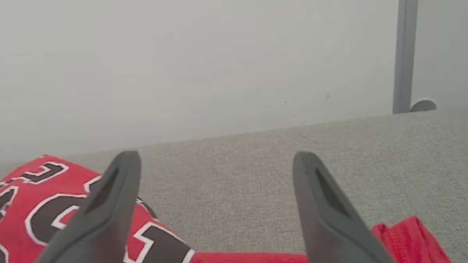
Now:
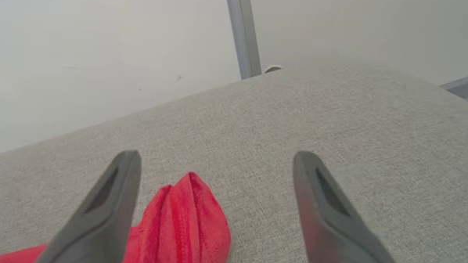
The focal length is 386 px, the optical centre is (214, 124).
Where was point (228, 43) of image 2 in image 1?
[386, 69]
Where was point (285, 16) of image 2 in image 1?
[452, 47]
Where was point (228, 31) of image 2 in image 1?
[388, 56]
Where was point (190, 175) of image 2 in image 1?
[414, 220]
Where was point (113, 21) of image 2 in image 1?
[274, 32]
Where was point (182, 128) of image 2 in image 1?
[359, 156]
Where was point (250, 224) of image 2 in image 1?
out of view
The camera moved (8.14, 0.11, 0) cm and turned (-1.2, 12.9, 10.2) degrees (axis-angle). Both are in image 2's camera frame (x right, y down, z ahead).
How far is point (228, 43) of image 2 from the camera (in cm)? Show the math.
Same point in image 1: (386, 69)
Lens distortion: small
Without the rotation = (386, 69) rotated by (1.2, -12.9, -10.2) degrees = (279, 44)
Shift in x = 279 - 228 = 51 px
Pixels from centre = 279 - 214 = 65 px
Depth = (focal length * move right - pixels from centre * move ahead) / shift = (386 * 8.14 - 65 * 0) / 51 = (3142.04 - 0) / 51 = 3142.04 / 51 = 61.6 cm
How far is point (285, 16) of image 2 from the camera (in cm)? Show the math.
Same point in image 1: (452, 47)
Lens distortion: small
Without the rotation = (452, 47) rotated by (1.2, -12.9, -10.2) degrees = (331, 17)
Shift in x = 331 - 285 = 46 px
Pixels from centre = 331 - 214 = 117 px
Depth = (focal length * move right - pixels from centre * move ahead) / shift = (386 * 8.14 - 117 * 0) / 46 = (3142.04 - 0) / 46 = 3142.04 / 46 = 68.3 cm
